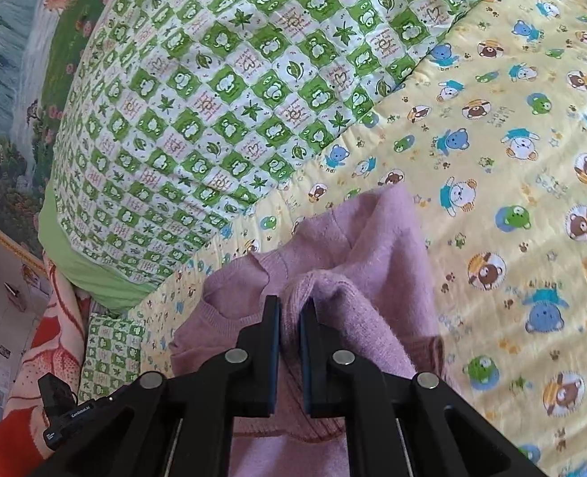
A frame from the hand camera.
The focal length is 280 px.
The sweater located at [360, 241] appears at a camera distance of 23.6 cm.
By my estimate, the surface at [191, 75] is 30.3 cm from the camera.
The surface at [451, 24] appears at a camera distance of 21.8 cm.
A straight line from the sweater located at [360, 241] to the surface at [191, 75] would be 29.8 cm long.
Comparing the surface at [327, 408] and the surface at [512, 159], the smaller distance from the camera belongs to the surface at [327, 408].
Measured from the camera, the surface at [502, 149] is 17.6 cm away.
The surface at [234, 207] is at a depth of 46.7 cm.
From where the picture was taken, the surface at [347, 92] is about 31.3 cm away.
